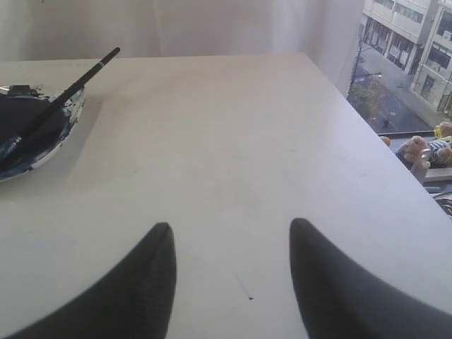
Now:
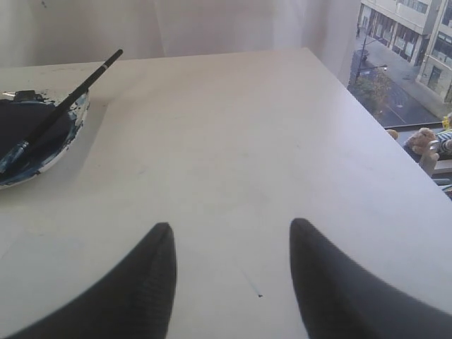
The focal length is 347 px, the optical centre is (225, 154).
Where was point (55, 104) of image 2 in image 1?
[50, 99]
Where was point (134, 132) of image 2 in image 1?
[129, 130]
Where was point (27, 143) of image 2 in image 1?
[20, 138]
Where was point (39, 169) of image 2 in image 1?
[32, 165]
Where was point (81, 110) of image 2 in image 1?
[76, 107]
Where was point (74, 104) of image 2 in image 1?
[69, 101]
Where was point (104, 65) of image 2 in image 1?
[101, 62]
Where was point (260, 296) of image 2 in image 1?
[251, 299]
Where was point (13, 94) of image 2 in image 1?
[7, 88]
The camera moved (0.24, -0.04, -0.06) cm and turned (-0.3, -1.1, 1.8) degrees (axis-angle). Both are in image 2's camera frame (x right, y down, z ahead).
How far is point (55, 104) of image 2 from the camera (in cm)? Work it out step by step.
In image 1: (50, 99)
Lens distortion: small
Without the rotation = (50, 99) rotated by (0.3, 1.1, -1.8) degrees = (56, 103)
Parallax in x = 56 - 55 = 1 px, too small to triangulate
Depth ≈ 52.7 cm
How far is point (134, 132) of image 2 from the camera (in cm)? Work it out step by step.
In image 1: (129, 130)
Lens distortion: small
Without the rotation = (129, 130) rotated by (0.3, 1.1, -1.8) degrees = (135, 131)
Parallax in x = 135 - 134 = 1 px, too small to triangulate
Depth ≈ 47.6 cm
